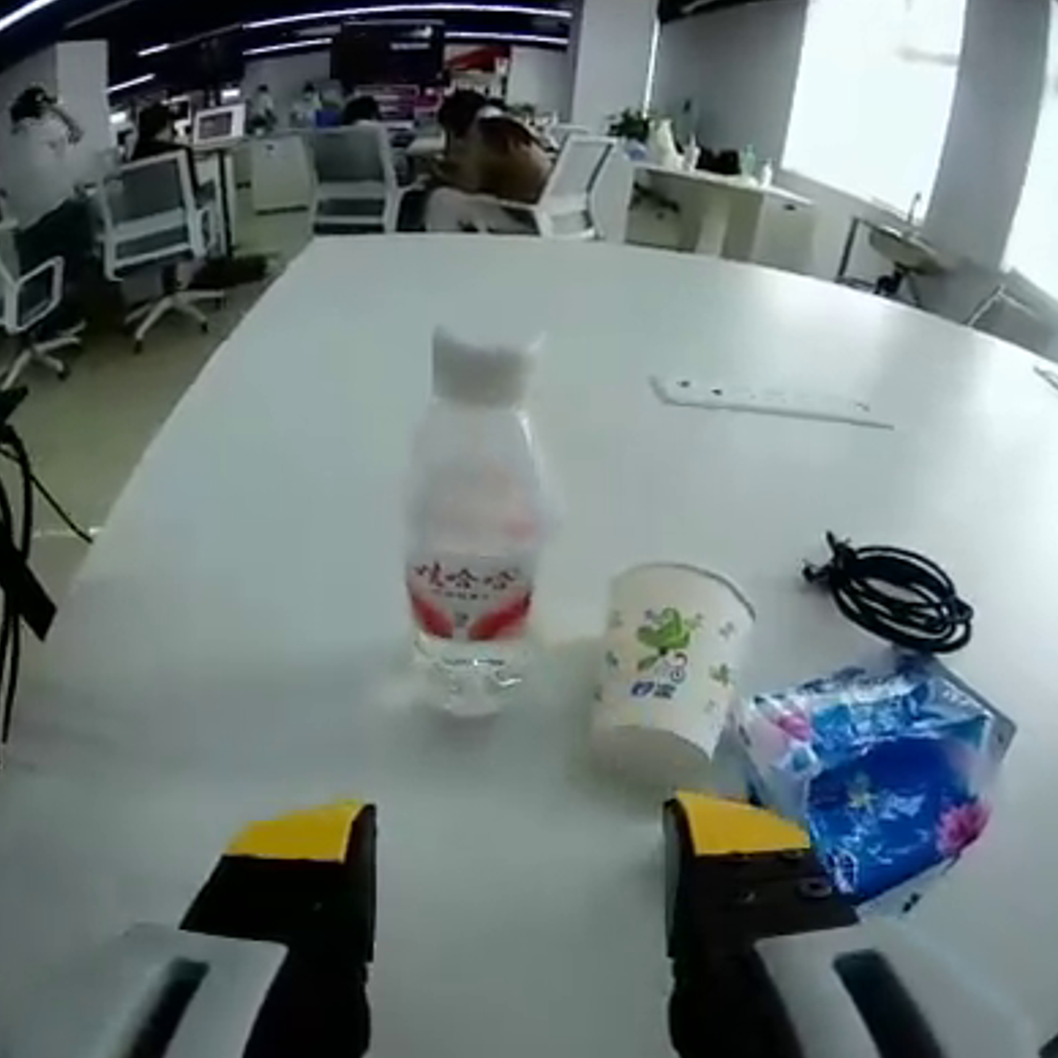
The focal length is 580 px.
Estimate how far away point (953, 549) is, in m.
0.39
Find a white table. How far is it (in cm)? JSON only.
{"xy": [312, 396], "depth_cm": 46.1}
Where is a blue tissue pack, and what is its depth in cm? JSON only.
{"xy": [876, 762], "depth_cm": 21.2}
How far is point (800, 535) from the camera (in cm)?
37.9
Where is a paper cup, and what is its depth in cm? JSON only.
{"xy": [669, 661], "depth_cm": 22.6}
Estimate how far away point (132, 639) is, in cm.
26.9
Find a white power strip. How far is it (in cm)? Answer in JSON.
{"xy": [770, 399], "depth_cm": 52.9}
